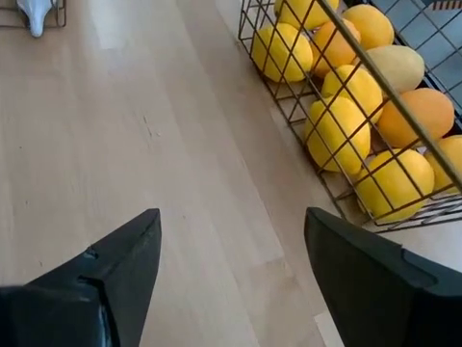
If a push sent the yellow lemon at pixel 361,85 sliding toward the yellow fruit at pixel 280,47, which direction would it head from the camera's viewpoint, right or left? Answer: Left.
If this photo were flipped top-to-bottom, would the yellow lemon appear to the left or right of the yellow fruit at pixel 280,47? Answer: Right.
